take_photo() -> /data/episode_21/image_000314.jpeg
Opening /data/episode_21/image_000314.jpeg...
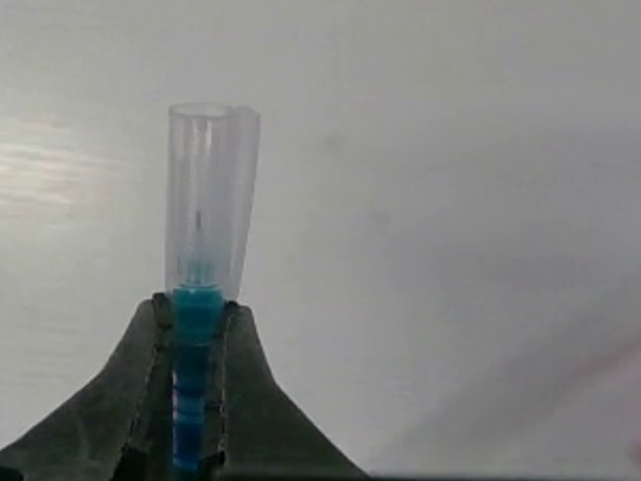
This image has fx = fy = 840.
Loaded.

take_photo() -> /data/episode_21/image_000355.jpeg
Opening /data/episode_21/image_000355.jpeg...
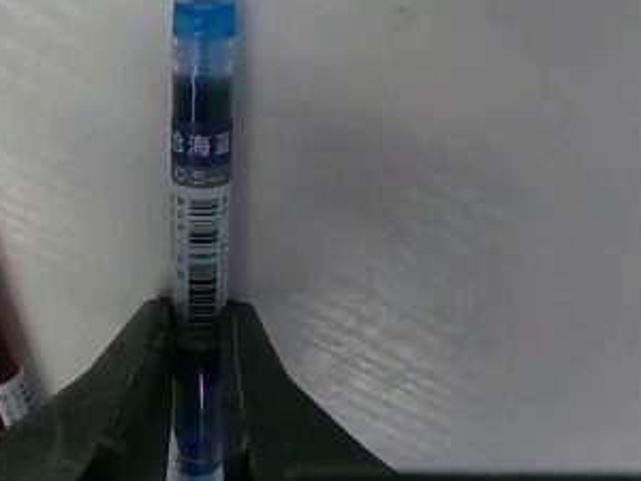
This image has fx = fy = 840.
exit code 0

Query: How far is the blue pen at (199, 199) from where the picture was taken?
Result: 0.131 m
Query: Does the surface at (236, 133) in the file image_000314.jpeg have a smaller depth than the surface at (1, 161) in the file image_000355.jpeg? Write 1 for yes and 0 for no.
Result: 0
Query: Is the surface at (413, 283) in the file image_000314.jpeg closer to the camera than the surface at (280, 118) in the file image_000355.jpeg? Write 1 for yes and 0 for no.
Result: 0
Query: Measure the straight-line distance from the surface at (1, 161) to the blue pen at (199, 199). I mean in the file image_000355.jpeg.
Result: 0.034 m
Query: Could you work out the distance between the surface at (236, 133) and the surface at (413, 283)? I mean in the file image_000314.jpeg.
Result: 0.095 m
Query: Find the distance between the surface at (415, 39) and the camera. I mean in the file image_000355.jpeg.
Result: 0.130 m
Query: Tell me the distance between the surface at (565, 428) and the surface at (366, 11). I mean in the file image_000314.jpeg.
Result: 0.185 m
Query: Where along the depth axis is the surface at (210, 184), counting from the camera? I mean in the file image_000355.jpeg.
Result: 0.130 m
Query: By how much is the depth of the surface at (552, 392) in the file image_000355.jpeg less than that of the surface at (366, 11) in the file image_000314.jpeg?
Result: 0.180 m
